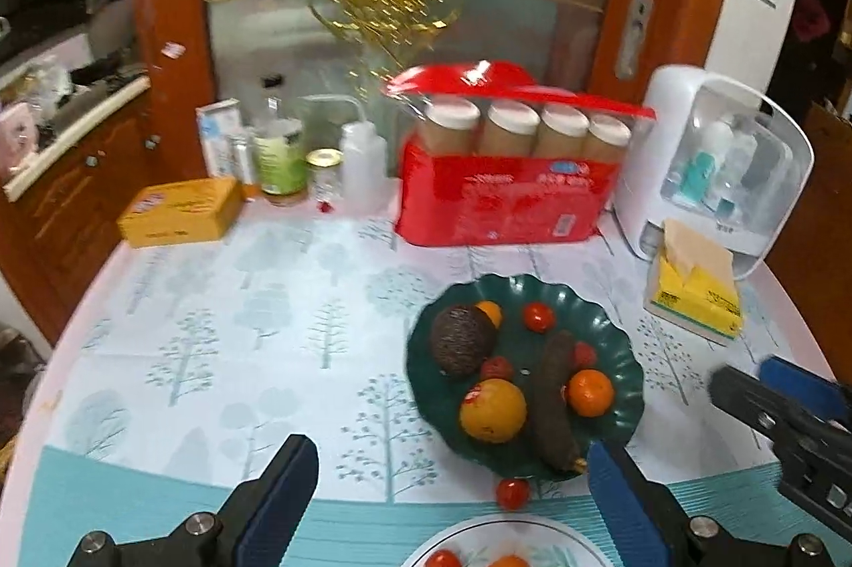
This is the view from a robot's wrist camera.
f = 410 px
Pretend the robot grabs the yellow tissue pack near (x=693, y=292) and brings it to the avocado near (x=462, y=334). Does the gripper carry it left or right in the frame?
left
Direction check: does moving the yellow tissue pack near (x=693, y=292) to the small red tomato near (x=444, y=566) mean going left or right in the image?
left
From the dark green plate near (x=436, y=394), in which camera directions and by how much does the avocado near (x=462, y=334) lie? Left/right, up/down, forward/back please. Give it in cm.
right: 2.3; up: 5.4; forward: 0.1
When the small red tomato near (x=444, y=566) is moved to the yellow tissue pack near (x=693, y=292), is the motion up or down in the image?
up
